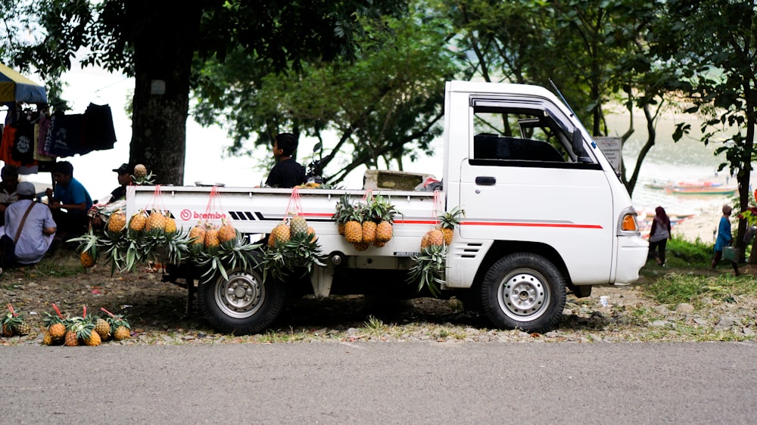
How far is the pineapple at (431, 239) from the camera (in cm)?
772.3
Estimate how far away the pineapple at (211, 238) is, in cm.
754.7
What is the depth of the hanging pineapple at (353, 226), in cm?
758.2
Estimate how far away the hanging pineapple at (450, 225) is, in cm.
782.0
